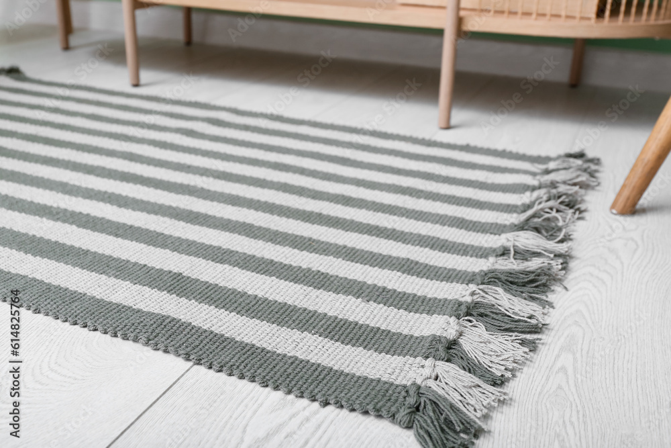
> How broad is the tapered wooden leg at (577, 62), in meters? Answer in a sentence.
A grasp on the tapered wooden leg at (577, 62) requires a jaw opening of about 0.03 m.
